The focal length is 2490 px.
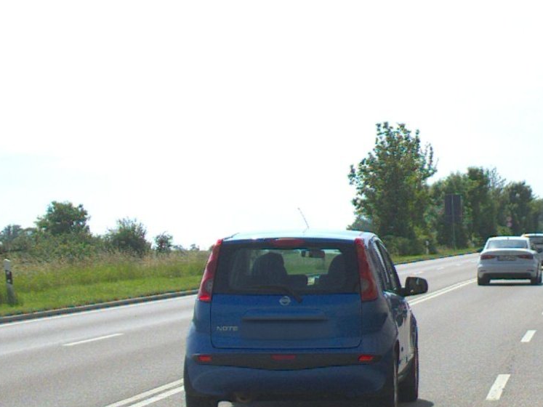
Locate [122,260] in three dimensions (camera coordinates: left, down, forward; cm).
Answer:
(397, 150, 6634)

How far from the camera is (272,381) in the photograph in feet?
59.7

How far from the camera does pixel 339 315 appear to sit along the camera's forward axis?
1822cm

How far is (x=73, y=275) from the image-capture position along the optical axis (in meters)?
59.0

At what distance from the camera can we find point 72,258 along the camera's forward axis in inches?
2376

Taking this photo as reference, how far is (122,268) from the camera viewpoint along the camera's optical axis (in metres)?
65.3

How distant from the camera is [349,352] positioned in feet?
59.8

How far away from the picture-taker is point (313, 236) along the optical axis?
18.9m

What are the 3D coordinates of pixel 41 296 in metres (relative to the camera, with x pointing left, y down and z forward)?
(4.49, 1.81, 48.82)

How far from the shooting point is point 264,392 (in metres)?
18.2

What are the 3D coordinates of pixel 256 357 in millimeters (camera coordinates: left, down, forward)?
(106, 1117, 18224)

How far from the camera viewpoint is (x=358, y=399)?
715 inches
